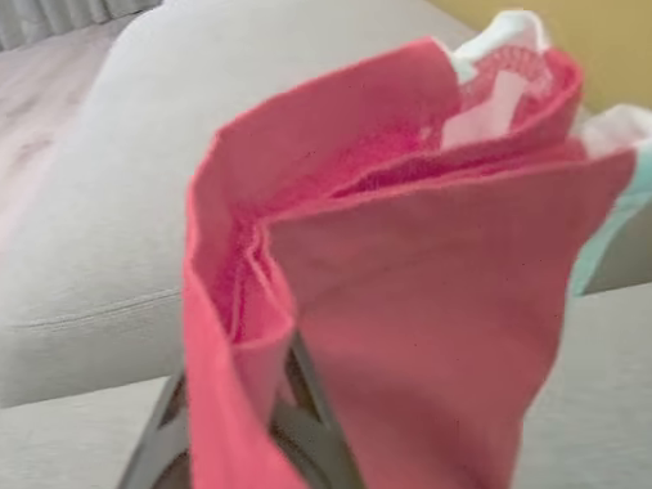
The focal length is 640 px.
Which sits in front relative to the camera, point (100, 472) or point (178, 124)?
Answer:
point (100, 472)
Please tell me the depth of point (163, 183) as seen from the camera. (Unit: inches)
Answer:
about 22 in
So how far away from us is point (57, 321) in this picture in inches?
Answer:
about 19 in
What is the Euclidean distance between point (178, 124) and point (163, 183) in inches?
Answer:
about 5 in
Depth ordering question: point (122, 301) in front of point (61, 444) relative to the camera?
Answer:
nope
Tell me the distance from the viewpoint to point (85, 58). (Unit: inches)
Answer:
about 106 in
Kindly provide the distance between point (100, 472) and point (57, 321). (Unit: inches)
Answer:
about 9 in
